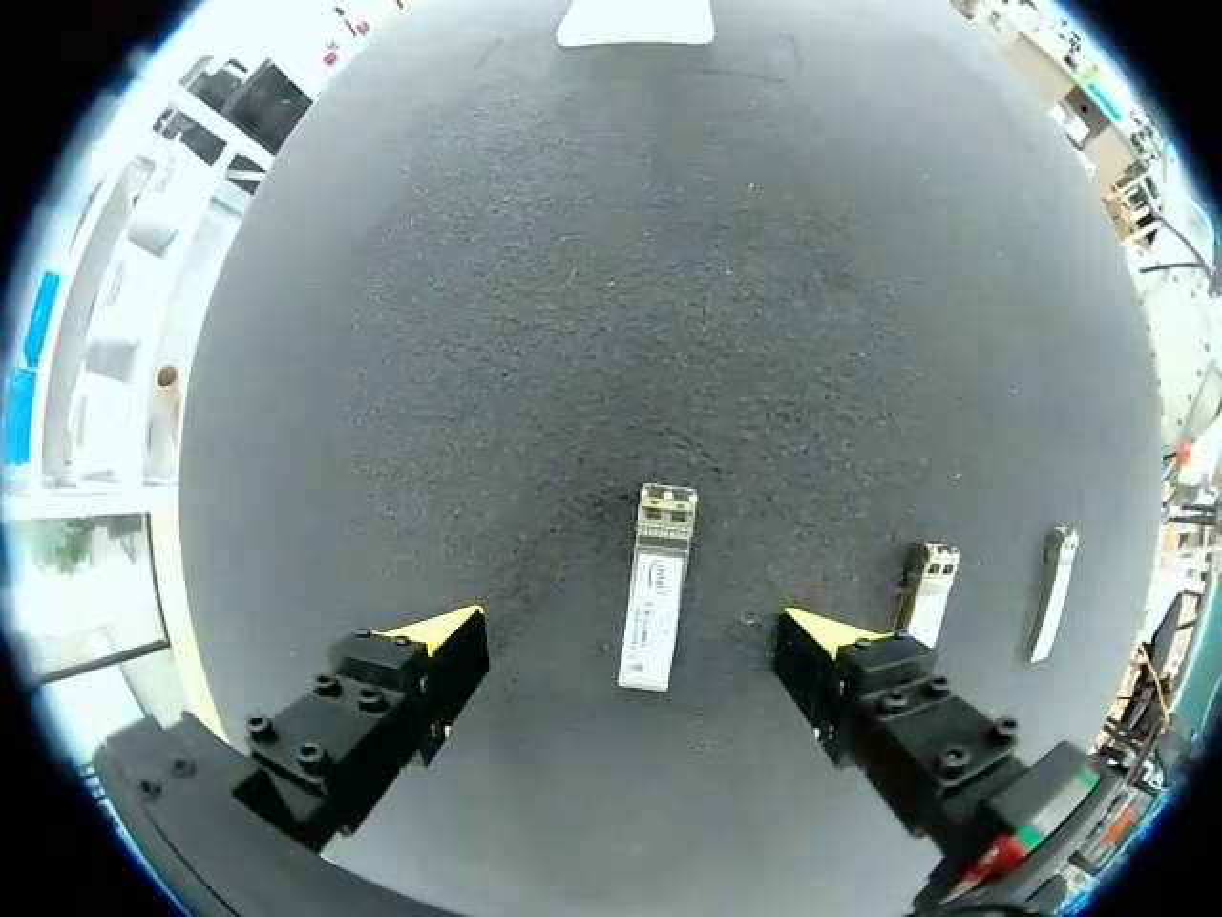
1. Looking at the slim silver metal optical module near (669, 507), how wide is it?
1.3 cm
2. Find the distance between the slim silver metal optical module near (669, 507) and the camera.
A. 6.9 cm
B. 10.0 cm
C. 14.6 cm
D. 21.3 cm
B. 10.0 cm
